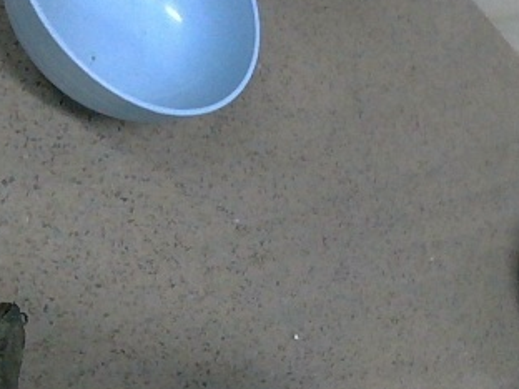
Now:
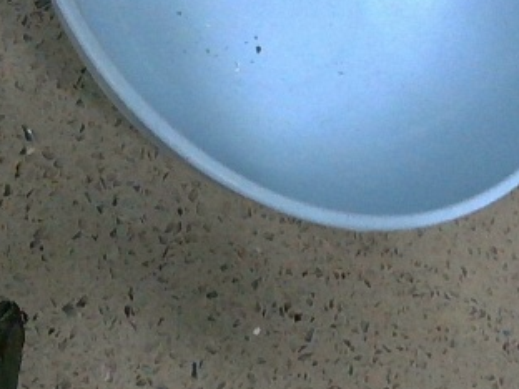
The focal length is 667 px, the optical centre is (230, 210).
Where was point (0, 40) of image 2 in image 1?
out of view
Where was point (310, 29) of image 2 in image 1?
[117, 51]
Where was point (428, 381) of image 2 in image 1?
[197, 241]
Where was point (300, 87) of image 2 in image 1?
[115, 80]
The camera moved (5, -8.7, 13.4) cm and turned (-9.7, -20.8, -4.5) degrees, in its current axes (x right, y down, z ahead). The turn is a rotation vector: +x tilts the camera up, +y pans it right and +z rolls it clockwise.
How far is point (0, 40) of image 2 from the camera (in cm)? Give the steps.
Match in image 1: out of view, so can't triangulate
Estimated depth ≈ 15.1 cm
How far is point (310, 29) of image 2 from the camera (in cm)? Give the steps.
Match in image 1: (117, 51)
Lens distortion: small
With the camera's turn undone = (117, 51) rotated by (9.7, 20.8, 4.5) degrees = (381, -77)
Parallax in y = -77 - 29 = -106 px
Pixels from centre = -77 - 210 = -287 px
Depth = (focal length × move down - pixels from centre × move ahead) / parallax = (667 × (-8.7) - (-287) × 13.4) / (-106) = (-5802.9 - (-3845.8)) / (-106) = -1957.1 / (-106) = 18.5 cm
